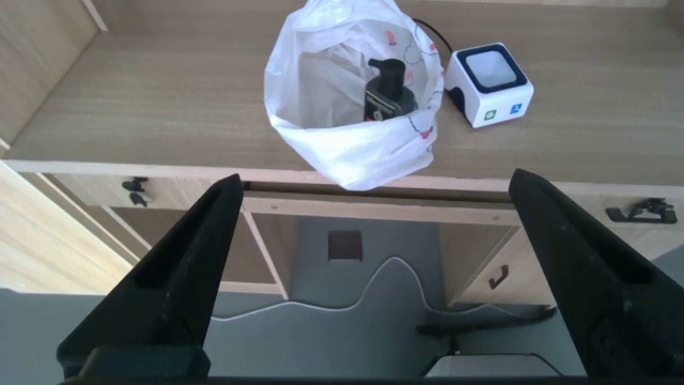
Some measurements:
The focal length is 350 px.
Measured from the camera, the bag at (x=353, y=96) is 0.576 m away.
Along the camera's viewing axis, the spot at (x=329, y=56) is 0.623 m out.
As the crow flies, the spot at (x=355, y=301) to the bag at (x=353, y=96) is 0.727 m.
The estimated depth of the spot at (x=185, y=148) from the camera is 0.523 m.
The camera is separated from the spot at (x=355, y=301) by 1.120 m.
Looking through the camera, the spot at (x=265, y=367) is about 1.026 m away.
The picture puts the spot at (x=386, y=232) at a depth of 1.246 m.
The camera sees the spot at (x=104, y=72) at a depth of 0.622 m.
